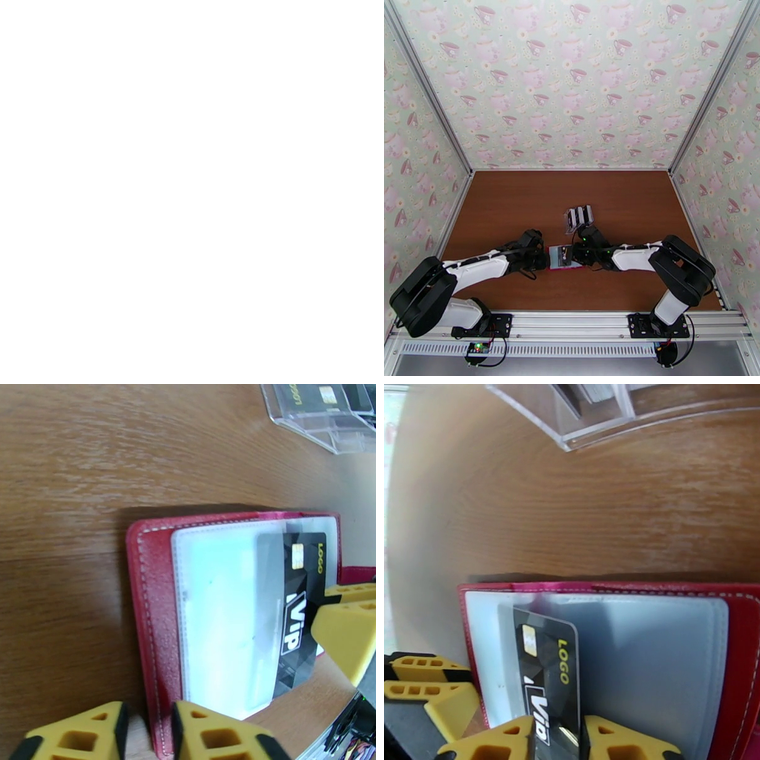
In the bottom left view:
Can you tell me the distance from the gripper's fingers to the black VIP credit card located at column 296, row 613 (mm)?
Roughly 76 millimetres.
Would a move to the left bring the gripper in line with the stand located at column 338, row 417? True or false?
False.
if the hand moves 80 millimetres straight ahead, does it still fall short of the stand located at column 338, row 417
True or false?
False.
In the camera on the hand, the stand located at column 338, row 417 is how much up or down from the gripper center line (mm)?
120 millimetres up.
